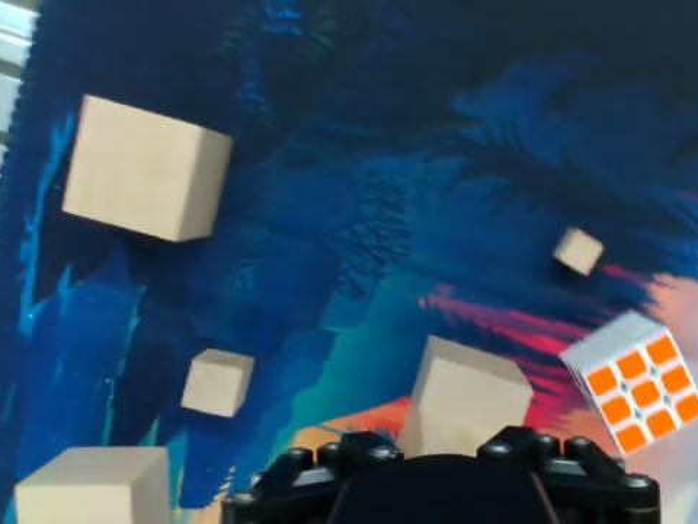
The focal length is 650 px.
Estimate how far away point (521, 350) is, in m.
0.42
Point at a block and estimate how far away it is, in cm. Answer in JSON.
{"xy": [150, 160], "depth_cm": 33.9}
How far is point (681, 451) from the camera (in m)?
0.44
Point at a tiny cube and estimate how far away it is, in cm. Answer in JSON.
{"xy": [221, 368], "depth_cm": 38.3}
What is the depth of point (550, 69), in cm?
40.4
